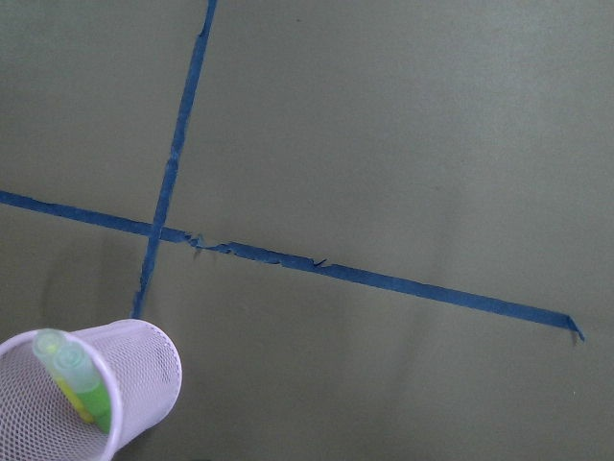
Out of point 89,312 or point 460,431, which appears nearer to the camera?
point 460,431

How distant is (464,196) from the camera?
1.060 ft

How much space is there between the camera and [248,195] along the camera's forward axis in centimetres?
34.1

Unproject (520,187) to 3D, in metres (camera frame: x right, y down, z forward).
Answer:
(0.153, -0.030, 0.320)

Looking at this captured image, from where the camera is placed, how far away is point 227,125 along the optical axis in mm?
348

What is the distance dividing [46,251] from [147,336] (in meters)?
0.118

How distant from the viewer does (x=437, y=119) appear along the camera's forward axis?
13.03 inches

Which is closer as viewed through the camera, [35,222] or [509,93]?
[509,93]

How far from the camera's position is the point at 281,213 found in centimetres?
33.6

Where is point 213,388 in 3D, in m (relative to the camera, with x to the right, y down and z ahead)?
(-0.070, 0.118, 0.328)

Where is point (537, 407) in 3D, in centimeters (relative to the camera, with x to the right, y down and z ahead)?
(15.7, 12.2, 30.3)

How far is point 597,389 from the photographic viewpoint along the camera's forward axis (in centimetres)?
30.0

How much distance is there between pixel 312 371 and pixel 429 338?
3.43 inches

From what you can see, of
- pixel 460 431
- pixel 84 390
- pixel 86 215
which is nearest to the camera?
pixel 84 390

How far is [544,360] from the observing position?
0.306m

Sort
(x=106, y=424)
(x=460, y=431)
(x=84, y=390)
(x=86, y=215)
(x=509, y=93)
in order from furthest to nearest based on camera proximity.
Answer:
(x=86, y=215)
(x=509, y=93)
(x=460, y=431)
(x=106, y=424)
(x=84, y=390)

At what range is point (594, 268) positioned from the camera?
30.9 cm

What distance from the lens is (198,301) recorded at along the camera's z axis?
0.336 m

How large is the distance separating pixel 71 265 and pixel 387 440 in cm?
27.3

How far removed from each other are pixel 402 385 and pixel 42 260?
29.4 cm

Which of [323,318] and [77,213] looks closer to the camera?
[323,318]

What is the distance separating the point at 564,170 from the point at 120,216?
335 mm

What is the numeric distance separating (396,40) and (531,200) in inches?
6.15
